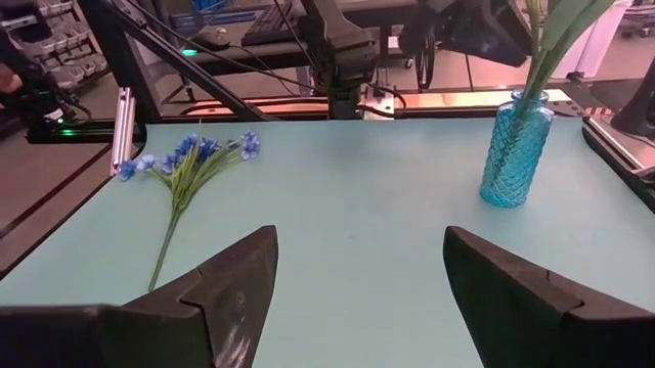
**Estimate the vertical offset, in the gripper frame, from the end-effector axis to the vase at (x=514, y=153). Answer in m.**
0.040m down

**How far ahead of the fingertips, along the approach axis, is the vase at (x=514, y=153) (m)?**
0.259m

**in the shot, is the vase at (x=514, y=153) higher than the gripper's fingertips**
yes

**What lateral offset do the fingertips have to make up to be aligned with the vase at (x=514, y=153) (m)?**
0.191m right

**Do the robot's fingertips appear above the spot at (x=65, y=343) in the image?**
yes

